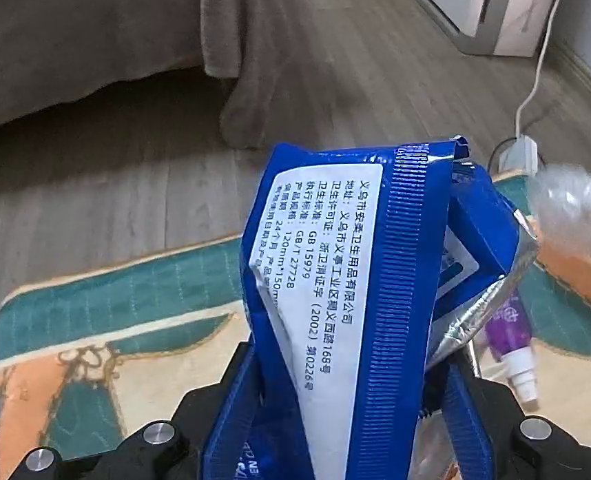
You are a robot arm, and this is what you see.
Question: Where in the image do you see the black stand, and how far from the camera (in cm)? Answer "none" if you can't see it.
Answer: none

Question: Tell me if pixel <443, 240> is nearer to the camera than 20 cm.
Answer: Yes.

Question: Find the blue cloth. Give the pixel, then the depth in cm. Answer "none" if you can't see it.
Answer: none

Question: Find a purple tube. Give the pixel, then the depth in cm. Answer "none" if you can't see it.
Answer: <511, 334>, 25.9 cm

